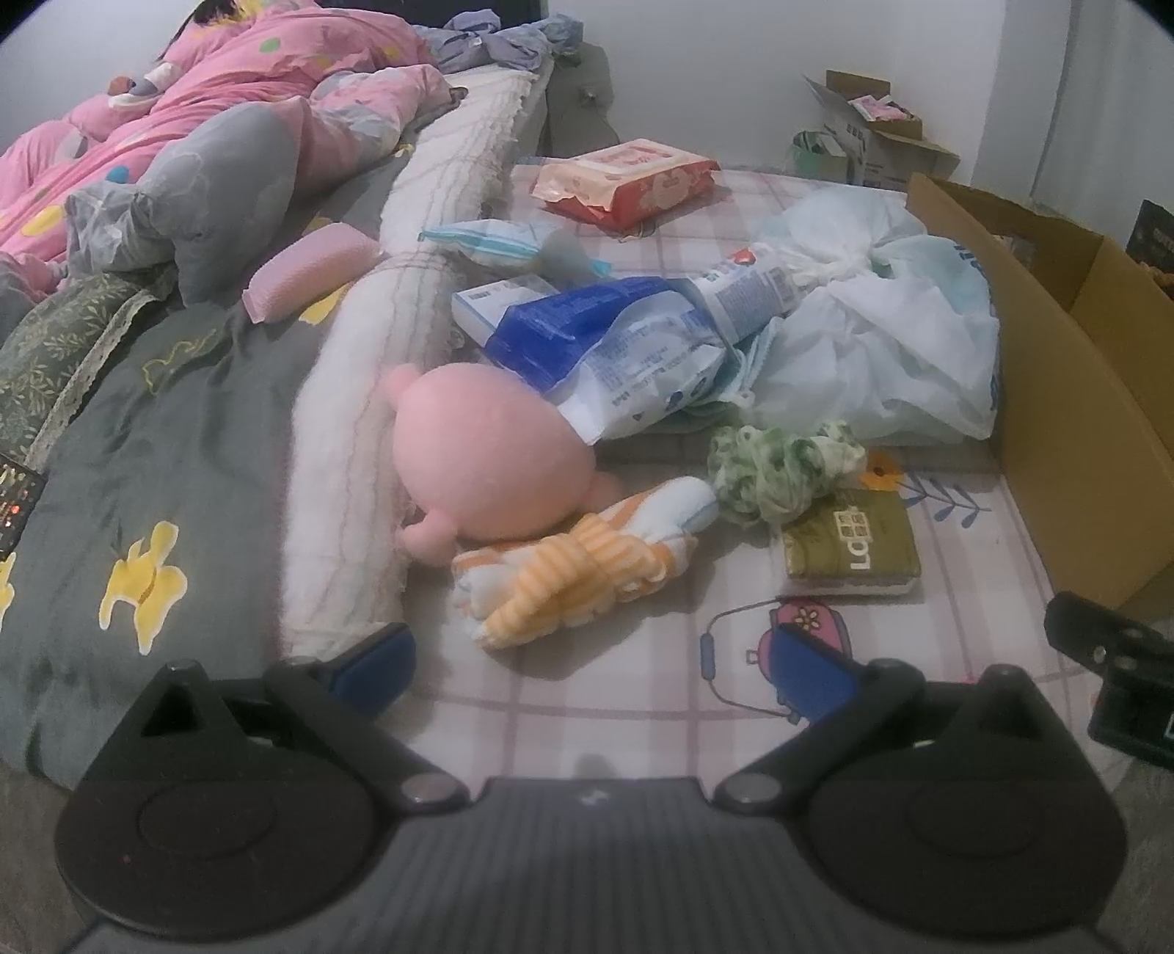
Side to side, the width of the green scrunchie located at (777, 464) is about 4.3 cm.
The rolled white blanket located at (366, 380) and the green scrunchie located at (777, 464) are 22.0 cm apart.
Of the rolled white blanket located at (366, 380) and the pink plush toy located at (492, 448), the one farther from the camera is the rolled white blanket.
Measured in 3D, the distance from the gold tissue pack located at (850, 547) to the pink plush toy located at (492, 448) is 17.3 cm.
